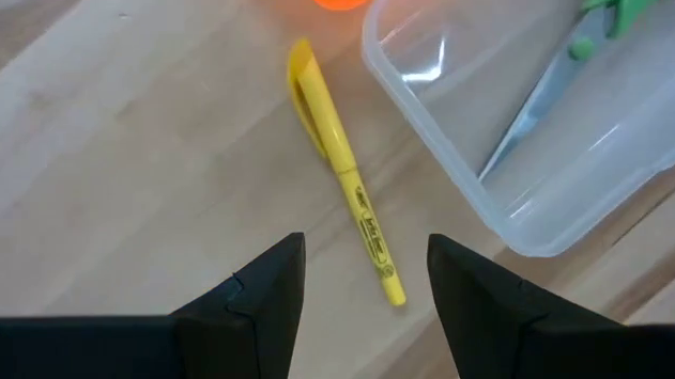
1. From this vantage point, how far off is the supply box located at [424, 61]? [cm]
16.9 cm
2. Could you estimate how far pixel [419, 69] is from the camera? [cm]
16.9 cm
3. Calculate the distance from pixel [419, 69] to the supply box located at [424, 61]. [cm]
0.5 cm
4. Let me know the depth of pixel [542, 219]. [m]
0.186 m
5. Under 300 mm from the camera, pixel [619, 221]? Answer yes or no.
yes
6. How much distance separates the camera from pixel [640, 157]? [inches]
7.4 in
